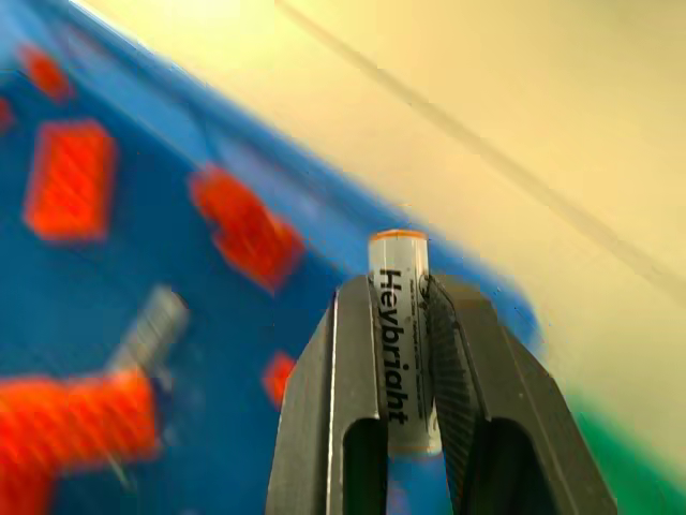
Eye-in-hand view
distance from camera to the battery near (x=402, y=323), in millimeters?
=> About 89 mm
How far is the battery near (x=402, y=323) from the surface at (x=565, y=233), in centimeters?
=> About 17.8 cm
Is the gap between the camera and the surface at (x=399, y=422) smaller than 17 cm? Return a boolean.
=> True
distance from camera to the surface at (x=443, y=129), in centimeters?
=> About 24.9 cm
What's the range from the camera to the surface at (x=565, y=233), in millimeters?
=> About 226 mm
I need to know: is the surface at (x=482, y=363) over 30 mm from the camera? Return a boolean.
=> True
